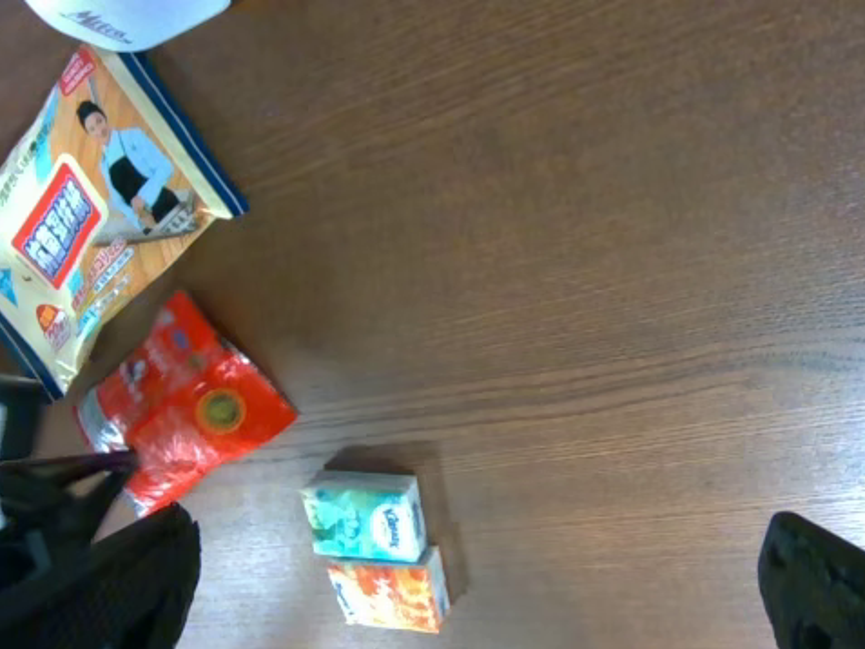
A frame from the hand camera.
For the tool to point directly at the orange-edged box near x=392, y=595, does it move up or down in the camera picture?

Down

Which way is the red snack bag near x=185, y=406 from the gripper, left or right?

Left

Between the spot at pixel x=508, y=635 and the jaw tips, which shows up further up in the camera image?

The jaw tips

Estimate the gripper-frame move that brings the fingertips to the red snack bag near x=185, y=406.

Left by 193 millimetres / down by 138 millimetres / forward by 255 millimetres

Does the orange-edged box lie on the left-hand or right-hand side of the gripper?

Left

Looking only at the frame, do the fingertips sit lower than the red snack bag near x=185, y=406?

Yes

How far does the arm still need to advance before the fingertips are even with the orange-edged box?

204 millimetres

